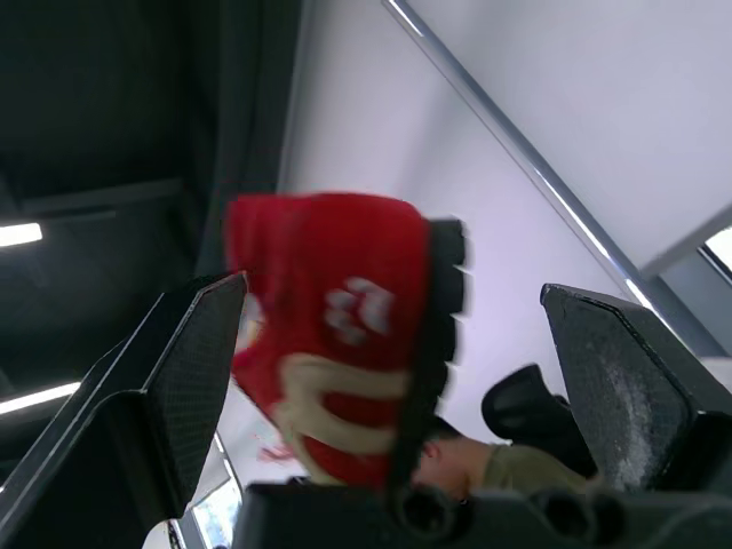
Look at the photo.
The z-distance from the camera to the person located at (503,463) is 82.8 centimeters.
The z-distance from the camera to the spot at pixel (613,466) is 7.6 centimeters.
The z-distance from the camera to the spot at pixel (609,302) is 8.3 centimeters.
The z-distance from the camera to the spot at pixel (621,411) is 7.5 centimeters.
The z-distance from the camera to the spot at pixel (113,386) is 6.2 centimeters.
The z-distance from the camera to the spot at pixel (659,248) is 92.9 centimeters.
